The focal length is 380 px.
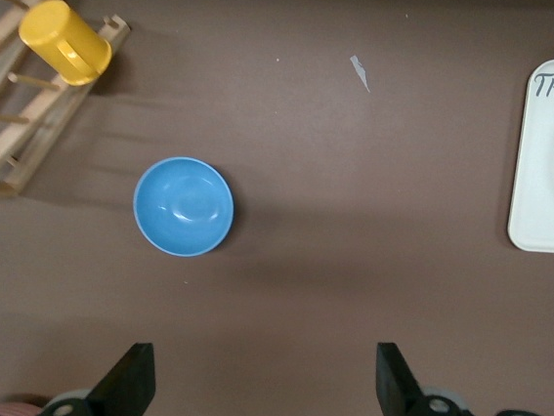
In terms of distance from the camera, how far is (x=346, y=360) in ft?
1.895

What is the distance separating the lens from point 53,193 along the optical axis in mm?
573

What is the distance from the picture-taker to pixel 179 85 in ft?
1.766

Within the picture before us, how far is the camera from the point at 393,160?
53.2cm

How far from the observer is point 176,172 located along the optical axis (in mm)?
525

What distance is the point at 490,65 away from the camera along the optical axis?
507 mm

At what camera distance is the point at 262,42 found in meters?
0.523

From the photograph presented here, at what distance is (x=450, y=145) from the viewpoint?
52.4 centimetres

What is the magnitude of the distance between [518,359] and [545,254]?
0.548 feet

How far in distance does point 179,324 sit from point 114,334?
105 mm

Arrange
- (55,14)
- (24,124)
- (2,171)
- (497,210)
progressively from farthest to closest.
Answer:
1. (2,171)
2. (497,210)
3. (24,124)
4. (55,14)

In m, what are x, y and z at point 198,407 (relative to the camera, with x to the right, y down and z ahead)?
(-0.125, 0.320, 0.606)

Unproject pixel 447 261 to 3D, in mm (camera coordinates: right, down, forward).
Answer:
(252, 78, 546)

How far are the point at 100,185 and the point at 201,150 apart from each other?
161mm

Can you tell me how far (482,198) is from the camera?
531 mm

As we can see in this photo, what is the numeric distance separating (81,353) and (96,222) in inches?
8.45

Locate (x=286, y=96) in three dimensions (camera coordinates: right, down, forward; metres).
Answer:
(0.014, -0.157, 0.531)

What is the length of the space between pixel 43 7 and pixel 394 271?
1.840 feet

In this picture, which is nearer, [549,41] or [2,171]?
[549,41]

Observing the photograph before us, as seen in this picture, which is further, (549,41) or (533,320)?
(533,320)

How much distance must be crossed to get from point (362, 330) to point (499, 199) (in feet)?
0.909

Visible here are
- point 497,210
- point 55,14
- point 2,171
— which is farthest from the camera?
point 2,171

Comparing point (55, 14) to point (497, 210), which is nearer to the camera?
point (55, 14)
